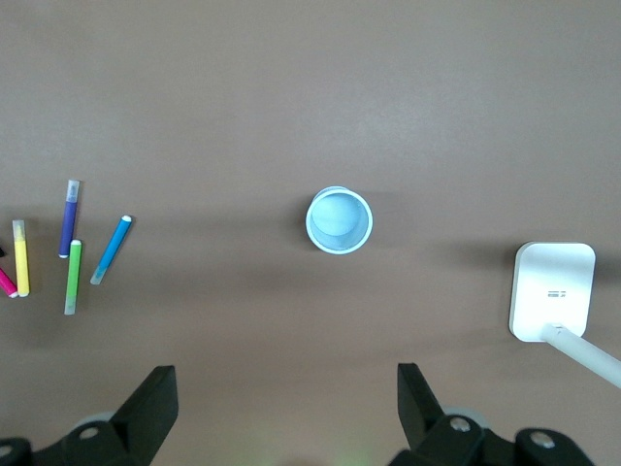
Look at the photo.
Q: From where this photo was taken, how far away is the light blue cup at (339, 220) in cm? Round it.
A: 61 centimetres
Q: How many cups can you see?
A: There is one cup.
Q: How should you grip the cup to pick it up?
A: Close your fingers gently around its outer sides so it doesn't get squashed or tipped over.
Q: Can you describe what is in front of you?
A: A plain greyish-brown surface holds a light blue cup near the middle and a loose group of colourful markers on the left. On the right is a white, rounded rectangular object with a white arm attached to it. Your dark gripper fingers show along the bottom edge.
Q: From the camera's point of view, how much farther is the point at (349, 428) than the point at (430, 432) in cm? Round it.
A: 57 centimetres
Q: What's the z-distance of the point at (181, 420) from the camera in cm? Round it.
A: 68 centimetres
